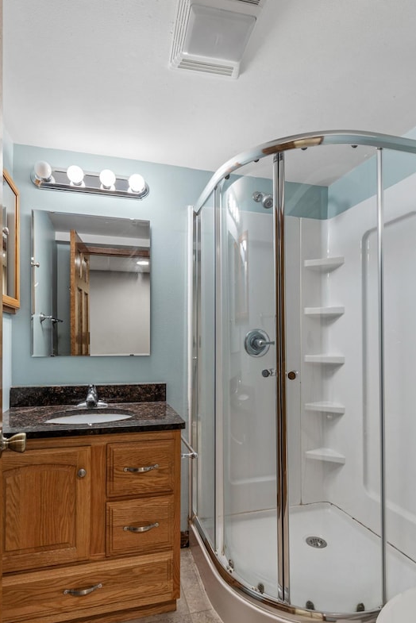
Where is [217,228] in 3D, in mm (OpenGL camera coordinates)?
(50, 424, -2016)

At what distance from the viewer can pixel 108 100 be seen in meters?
1.83

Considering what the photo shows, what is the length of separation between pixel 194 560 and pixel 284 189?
1.99 metres

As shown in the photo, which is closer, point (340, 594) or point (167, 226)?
point (340, 594)

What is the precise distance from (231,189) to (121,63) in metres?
0.68

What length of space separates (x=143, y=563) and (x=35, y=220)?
183cm

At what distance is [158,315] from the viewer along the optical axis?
241 cm

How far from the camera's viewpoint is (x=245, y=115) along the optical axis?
1968 mm

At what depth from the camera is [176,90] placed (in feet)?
5.78

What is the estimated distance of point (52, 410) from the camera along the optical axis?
202 centimetres

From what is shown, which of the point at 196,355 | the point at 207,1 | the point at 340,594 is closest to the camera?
the point at 207,1

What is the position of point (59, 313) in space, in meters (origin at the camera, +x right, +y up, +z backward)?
(-0.85, -0.01, -2.22)

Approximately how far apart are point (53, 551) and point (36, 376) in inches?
37.1

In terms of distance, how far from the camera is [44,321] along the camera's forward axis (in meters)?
2.19

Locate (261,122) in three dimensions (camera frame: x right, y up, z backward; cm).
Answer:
(27, 97, -205)

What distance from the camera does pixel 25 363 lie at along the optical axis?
85.5 inches

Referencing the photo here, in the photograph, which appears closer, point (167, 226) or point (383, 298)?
point (383, 298)

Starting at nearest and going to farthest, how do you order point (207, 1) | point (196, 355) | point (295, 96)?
point (207, 1) → point (295, 96) → point (196, 355)

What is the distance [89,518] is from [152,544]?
30cm

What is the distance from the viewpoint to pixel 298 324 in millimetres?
1731

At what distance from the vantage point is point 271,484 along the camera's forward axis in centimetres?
169

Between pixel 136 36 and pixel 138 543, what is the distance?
2003mm

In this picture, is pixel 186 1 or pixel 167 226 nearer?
pixel 186 1
